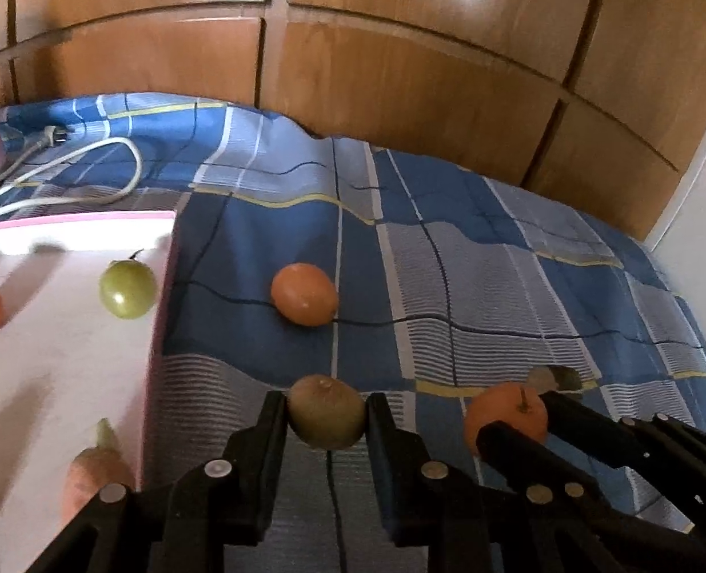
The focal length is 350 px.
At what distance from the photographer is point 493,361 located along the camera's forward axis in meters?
0.218

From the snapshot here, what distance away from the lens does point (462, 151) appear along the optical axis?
44.0 cm

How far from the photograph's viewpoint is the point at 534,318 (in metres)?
0.259

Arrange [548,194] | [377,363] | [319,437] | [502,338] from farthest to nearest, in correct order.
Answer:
[548,194] > [502,338] > [377,363] > [319,437]

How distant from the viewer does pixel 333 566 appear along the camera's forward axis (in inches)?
4.06

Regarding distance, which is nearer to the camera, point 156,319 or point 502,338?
point 156,319

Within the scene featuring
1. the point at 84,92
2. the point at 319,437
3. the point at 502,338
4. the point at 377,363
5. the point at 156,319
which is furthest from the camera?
the point at 84,92

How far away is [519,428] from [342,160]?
30.1 cm

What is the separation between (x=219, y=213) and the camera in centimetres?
25.6

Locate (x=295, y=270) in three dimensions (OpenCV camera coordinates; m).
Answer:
(-0.032, -0.009, 0.196)

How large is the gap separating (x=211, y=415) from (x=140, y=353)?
55 mm

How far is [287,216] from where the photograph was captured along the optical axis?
0.268 m

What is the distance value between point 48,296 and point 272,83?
33.4 cm

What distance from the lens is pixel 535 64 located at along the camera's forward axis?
0.348m

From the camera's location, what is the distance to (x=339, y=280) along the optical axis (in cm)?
23.2

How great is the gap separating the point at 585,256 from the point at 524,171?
16.9 cm

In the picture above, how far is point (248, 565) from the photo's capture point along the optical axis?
3.93 inches

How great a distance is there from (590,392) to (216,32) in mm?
505

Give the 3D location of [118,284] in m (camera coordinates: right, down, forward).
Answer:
(-0.122, -0.003, 0.154)

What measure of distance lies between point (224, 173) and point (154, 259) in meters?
0.130

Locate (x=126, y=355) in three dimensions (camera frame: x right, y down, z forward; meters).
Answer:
(-0.117, 0.034, 0.153)

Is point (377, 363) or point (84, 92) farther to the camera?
point (84, 92)
